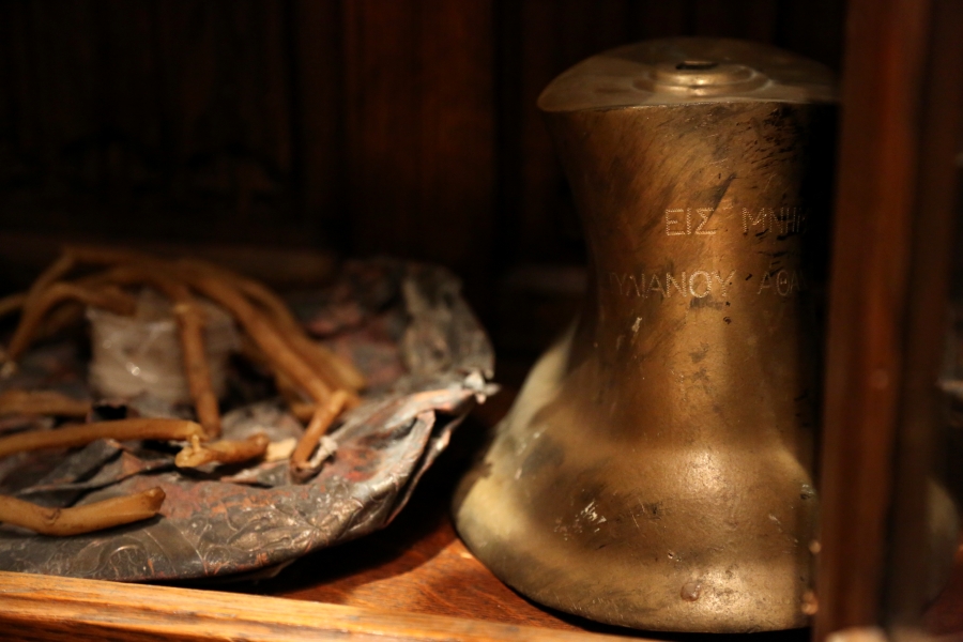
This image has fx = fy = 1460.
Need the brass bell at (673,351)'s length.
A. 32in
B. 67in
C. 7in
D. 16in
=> C
